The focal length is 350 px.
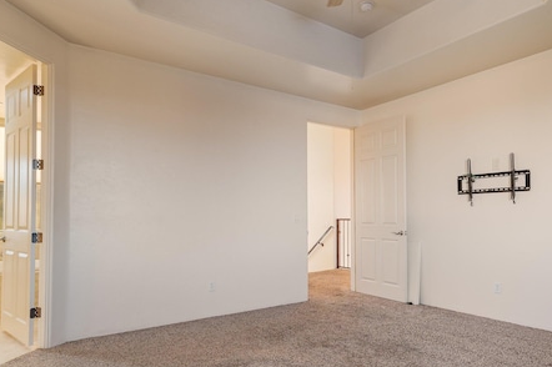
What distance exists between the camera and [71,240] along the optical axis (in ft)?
11.7

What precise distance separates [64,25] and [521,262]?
189 inches

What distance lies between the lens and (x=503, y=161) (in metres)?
3.55

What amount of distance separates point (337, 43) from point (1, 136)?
544 centimetres

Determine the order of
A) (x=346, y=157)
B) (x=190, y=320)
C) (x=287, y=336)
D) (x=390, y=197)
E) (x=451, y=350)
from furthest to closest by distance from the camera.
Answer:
(x=346, y=157) > (x=390, y=197) > (x=190, y=320) > (x=287, y=336) > (x=451, y=350)

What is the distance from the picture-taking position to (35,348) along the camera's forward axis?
331cm

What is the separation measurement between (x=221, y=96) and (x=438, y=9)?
8.30 ft

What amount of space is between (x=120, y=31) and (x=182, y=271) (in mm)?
2387

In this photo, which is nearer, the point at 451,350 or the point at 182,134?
the point at 451,350

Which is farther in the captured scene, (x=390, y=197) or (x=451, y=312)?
(x=390, y=197)

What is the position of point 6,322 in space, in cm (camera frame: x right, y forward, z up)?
(-266, 387, -142)

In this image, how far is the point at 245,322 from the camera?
3.82m

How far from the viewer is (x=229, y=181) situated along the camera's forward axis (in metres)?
4.37

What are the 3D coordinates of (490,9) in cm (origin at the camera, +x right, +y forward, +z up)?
(184, 290, 149)

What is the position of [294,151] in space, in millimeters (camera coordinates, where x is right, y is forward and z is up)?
(273, 4791, 414)

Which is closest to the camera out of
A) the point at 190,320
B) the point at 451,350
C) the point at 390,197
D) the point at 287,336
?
the point at 451,350

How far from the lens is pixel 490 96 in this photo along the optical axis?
372 cm

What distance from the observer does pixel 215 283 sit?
4162mm

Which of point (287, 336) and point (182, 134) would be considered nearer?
point (287, 336)

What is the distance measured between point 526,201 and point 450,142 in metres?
1.14

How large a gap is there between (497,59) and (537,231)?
1823 millimetres

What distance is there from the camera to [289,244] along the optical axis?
4.66m

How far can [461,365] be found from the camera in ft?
8.03
